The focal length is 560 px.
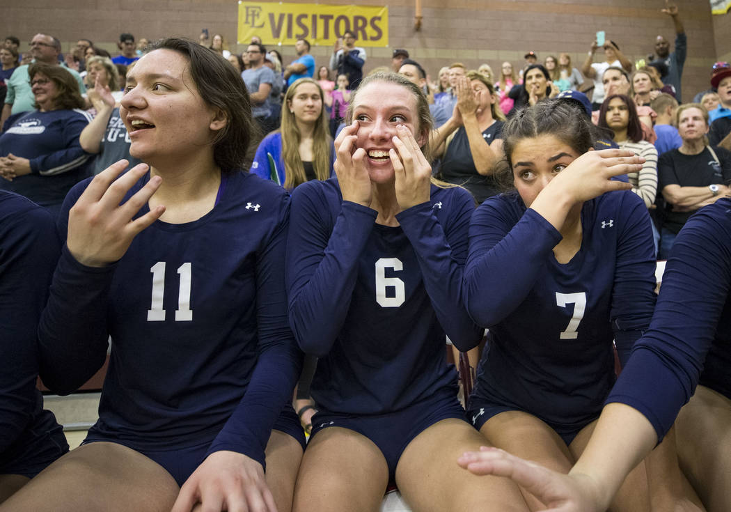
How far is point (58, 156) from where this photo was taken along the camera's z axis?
3.51 metres

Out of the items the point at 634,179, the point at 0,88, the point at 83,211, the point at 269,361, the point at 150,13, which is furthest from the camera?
the point at 150,13

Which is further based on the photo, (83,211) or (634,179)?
(634,179)

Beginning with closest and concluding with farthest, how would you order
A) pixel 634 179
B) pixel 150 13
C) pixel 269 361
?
pixel 269 361 < pixel 634 179 < pixel 150 13

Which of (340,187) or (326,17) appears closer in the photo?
(340,187)

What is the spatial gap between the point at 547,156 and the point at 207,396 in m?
1.07

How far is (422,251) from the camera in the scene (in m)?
1.40

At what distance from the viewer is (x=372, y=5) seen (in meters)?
10.1

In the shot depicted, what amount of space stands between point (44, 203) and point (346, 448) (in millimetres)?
3128

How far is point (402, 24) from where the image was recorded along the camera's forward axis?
10141 millimetres

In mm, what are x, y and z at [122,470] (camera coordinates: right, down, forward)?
(-510, 451, 1178)

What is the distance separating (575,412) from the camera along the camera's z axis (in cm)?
147

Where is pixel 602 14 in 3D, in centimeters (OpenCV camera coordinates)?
(446, -453, 1055)

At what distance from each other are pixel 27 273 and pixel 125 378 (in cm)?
33

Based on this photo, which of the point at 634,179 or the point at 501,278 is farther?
the point at 634,179

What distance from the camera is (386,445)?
4.58 feet

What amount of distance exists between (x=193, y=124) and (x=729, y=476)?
4.88 ft

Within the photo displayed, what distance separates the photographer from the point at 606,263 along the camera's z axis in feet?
4.94

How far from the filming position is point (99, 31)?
953cm

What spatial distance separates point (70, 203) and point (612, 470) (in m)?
1.37

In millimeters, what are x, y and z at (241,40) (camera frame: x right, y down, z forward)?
(-2166, -3770, 9820)

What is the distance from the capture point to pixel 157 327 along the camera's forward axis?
1.35m

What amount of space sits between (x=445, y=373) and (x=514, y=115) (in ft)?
2.61
